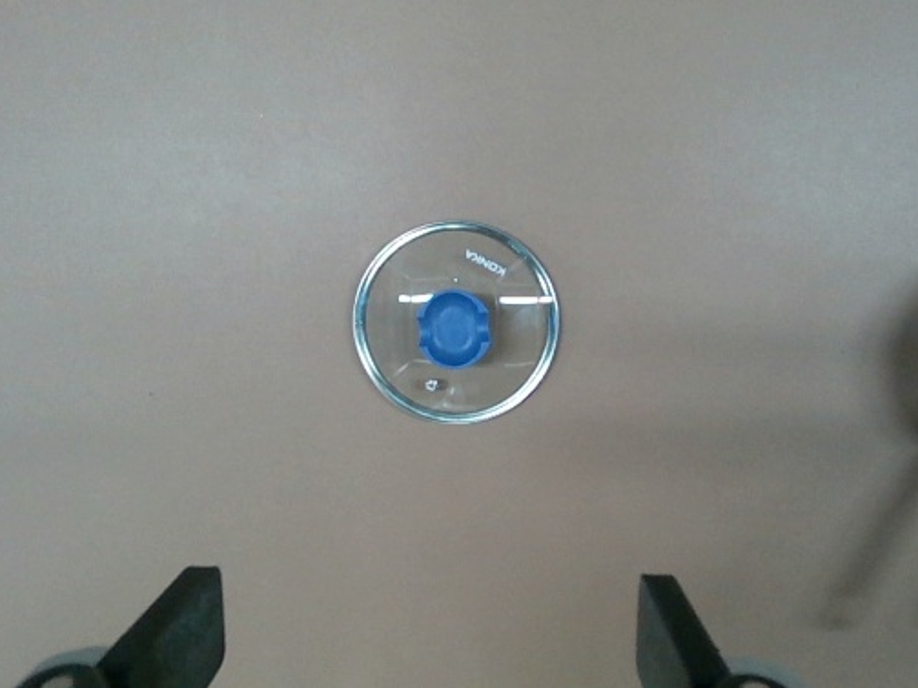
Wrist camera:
In the wrist camera image, the vertical offset of the blue knob near x=452, y=321 from the gripper's pointing line is 1.9 in up.
